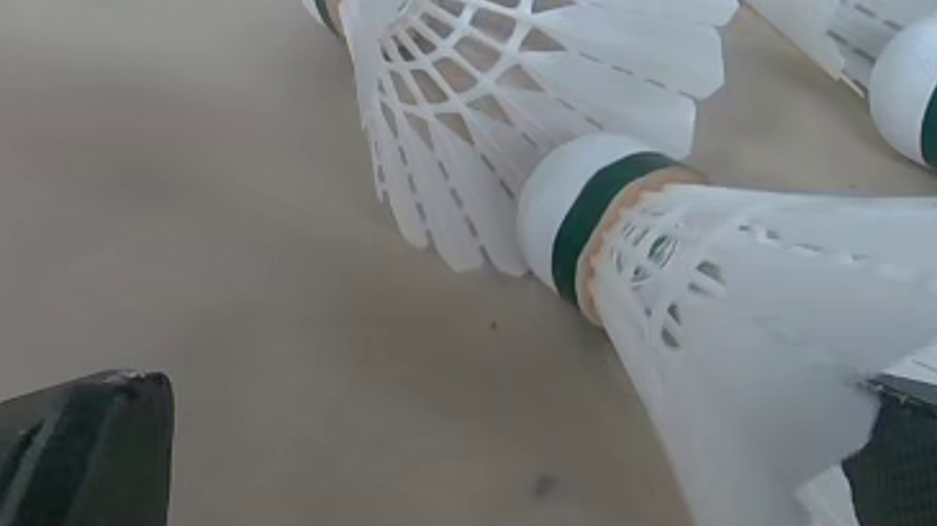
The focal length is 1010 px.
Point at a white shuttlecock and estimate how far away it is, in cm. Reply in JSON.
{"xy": [527, 16], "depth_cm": 15.5}
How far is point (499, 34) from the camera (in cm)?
15.5
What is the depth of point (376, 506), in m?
0.122
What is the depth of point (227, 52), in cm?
17.7
